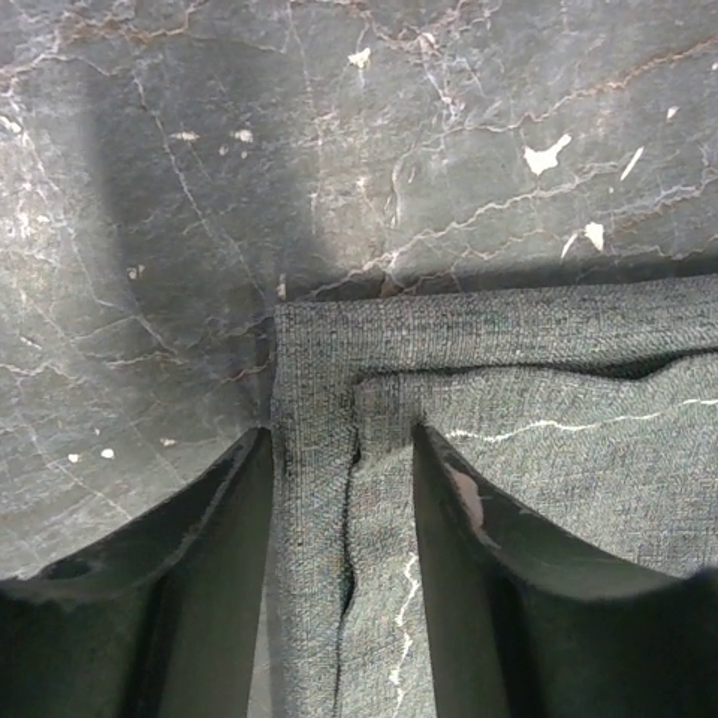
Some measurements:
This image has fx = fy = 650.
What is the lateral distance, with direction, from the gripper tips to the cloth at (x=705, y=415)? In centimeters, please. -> Right by 10.3 cm.
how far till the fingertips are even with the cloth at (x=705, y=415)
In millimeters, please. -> About 23 mm.
